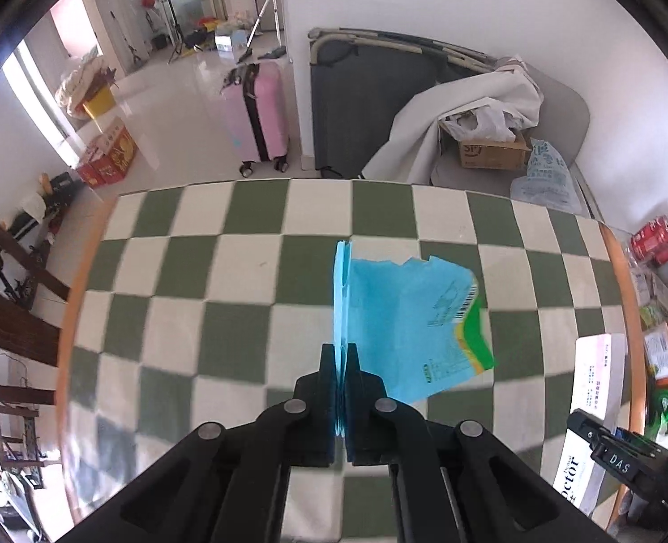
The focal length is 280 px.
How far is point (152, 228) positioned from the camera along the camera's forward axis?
30.4cm

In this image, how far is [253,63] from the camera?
0.890m

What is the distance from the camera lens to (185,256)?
28.6 centimetres

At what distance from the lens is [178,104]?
162.4cm

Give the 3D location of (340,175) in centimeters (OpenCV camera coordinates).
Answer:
(2.8, -41.8, 113.8)

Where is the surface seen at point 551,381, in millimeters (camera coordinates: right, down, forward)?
(249, 123, 219)

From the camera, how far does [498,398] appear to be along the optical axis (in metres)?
0.218

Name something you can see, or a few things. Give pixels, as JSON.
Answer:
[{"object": "blue snack bag", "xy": [406, 325]}]

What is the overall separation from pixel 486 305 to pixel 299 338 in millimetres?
196

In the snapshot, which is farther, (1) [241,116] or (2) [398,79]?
(1) [241,116]

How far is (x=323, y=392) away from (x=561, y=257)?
375mm

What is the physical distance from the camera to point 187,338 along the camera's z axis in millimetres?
249

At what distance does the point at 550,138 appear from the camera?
1.799 feet

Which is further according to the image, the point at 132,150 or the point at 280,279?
the point at 132,150

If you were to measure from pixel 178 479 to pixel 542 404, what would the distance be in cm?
33.1

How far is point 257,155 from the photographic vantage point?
1162 mm

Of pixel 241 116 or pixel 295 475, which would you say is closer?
pixel 295 475

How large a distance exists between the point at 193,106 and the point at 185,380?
210.4 cm
